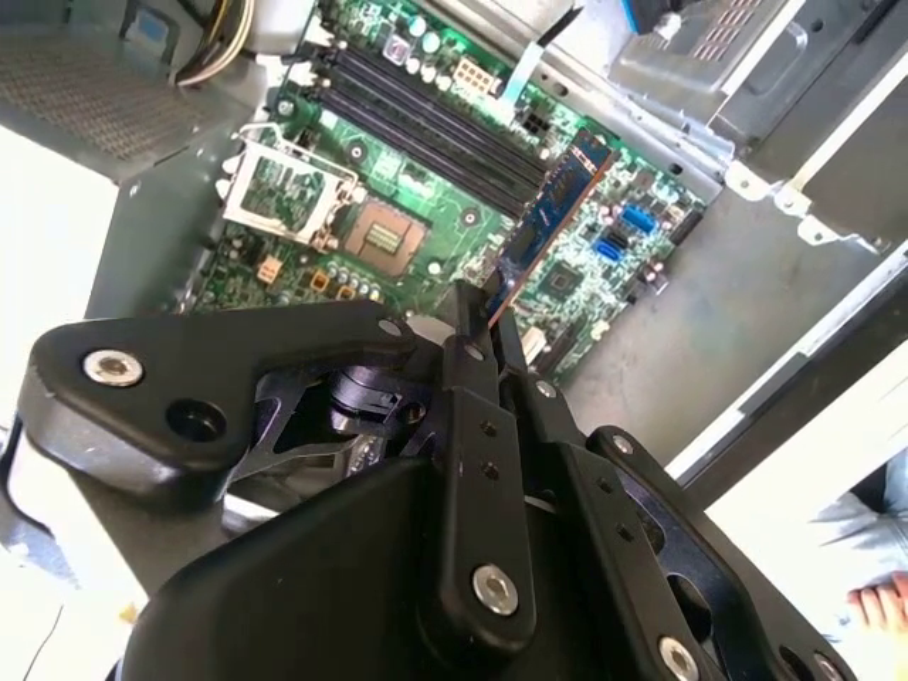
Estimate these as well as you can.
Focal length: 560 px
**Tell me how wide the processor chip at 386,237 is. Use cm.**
about 4.1 centimeters

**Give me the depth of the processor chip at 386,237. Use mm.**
about 342 millimeters

